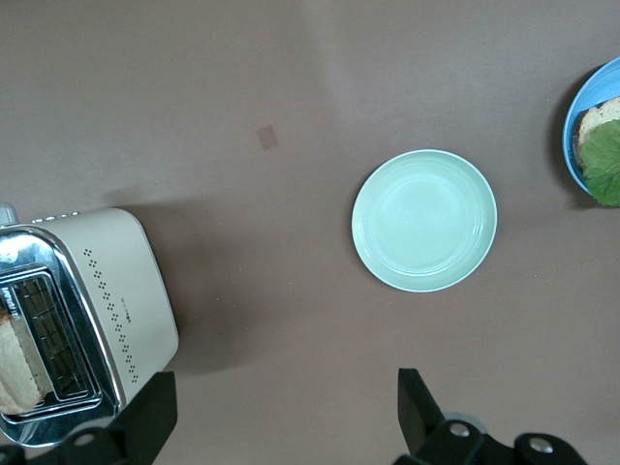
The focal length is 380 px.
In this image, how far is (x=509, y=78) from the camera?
497 mm

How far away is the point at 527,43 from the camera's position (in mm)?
488

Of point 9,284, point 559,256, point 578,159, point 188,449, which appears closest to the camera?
point 9,284

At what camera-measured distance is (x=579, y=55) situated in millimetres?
489

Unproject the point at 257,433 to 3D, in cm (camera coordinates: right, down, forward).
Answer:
(-9.2, 32.6, 61.8)

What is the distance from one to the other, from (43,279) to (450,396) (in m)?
0.579

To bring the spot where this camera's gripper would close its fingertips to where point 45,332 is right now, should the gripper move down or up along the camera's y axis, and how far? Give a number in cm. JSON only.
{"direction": "down", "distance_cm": 4.4}

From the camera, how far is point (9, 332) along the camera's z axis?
0.388 metres

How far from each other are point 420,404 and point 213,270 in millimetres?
481

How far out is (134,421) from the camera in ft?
0.377

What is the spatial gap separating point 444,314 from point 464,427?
49.1 centimetres

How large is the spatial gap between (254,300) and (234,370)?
0.123 meters

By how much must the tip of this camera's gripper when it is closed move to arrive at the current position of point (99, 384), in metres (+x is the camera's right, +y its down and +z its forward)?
(-0.223, 0.099, 0.242)

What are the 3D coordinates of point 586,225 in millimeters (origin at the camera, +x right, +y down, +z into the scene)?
(391, -16, 531)

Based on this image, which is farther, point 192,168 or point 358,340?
point 358,340

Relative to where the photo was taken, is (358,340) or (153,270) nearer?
(153,270)

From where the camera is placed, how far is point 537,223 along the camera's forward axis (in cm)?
53.3

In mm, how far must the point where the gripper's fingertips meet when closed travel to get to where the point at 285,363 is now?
449

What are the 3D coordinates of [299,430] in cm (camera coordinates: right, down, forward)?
(-2.2, 31.9, 61.4)

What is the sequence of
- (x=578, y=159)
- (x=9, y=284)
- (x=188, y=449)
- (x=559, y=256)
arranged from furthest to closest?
1. (x=188, y=449)
2. (x=559, y=256)
3. (x=578, y=159)
4. (x=9, y=284)

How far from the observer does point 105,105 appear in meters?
0.522

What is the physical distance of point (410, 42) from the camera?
0.493 metres

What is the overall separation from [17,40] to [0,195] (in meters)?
0.219

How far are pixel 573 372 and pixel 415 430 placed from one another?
1.979 feet

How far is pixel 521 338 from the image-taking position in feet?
1.864

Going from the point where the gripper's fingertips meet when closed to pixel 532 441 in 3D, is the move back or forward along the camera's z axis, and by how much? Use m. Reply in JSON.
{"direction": "back", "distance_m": 0.067}

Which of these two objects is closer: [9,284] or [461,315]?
[9,284]
